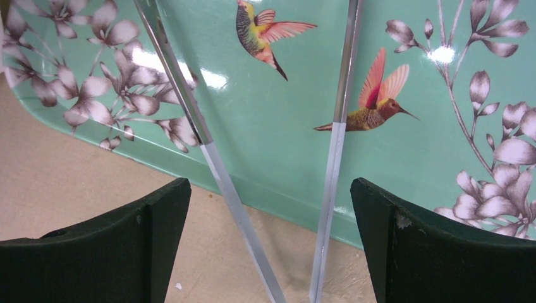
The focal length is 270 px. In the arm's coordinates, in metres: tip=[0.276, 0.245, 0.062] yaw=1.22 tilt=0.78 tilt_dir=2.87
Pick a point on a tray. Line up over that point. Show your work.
Tray: pixel (452, 163)
Spot straight below the gripper: (275, 169)
Error right in the picture ≈ 0.124 m
Error up in the picture ≈ 0.005 m
Picture right, in the arm's axes = (cos(yaw), sin(yaw)) = (cos(1.22), sin(1.22)) = (0.344, 0.939)
Picture up, in the arm's axes = (-sin(yaw), cos(yaw)) = (-0.939, 0.344)
Move = error right × picture right + error up × picture up = 0.124 × (0.344, 0.939) + 0.005 × (-0.939, 0.344) = (0.038, 0.118) m
New position = tip + move = (0.276, 0.245) + (0.038, 0.118) = (0.314, 0.363) m
Length of the move = √(0.038² + 0.118²) = 0.124 m
Lined up before moving (within 0.02 m)? 0.124 ≥ 0.02, so no
